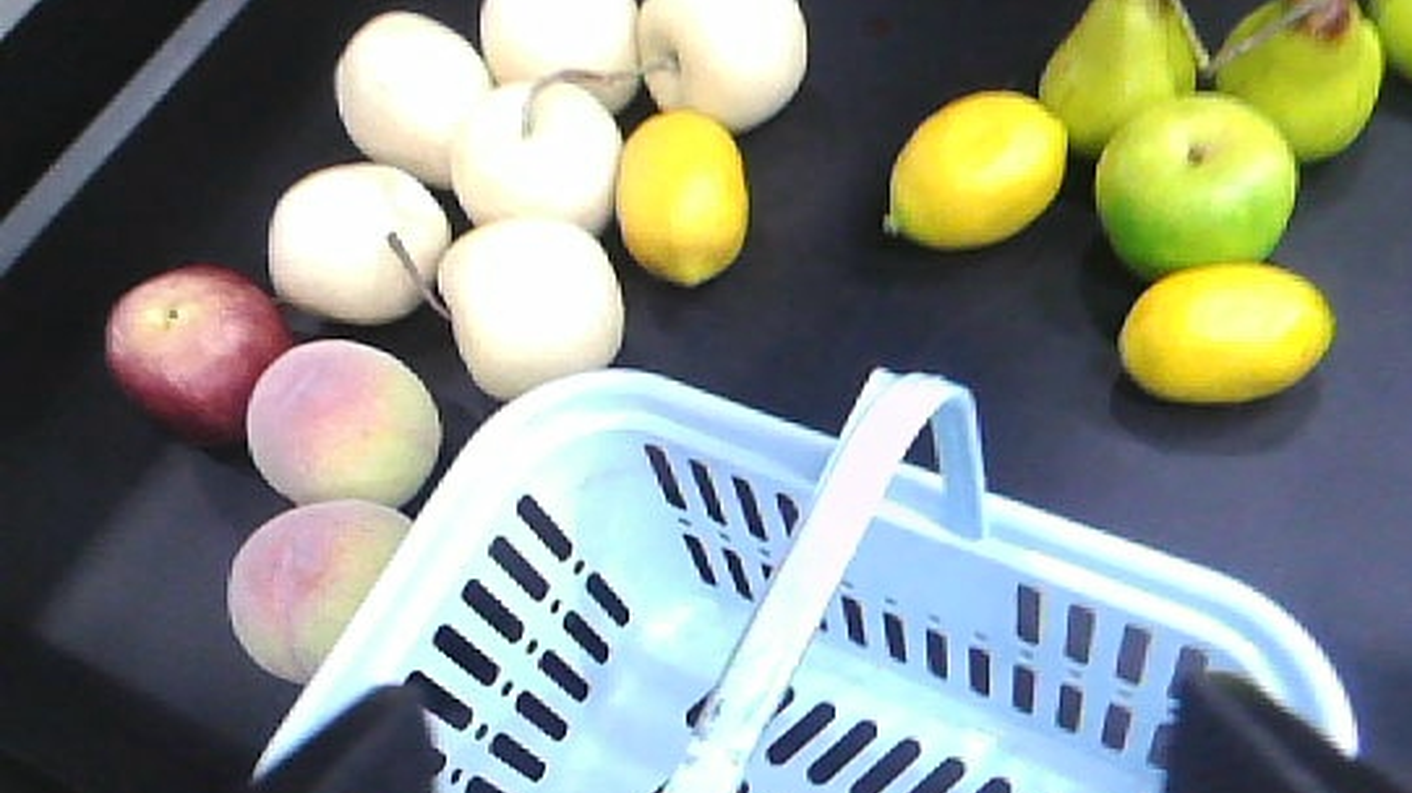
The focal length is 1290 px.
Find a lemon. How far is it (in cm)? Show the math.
Location: (982, 165)
Edges: (893, 170), (1063, 170)
Size in the image = 1063 − 893 = 170 px
Actual size ≈ 7.5 cm
Distance from the camera = focal length × actual size ÷ size in the image = 1290 × 7.5 ÷ 170 = 56.9 cm
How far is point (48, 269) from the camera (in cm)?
61.0
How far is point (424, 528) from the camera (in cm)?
40.6
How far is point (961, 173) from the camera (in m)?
0.564
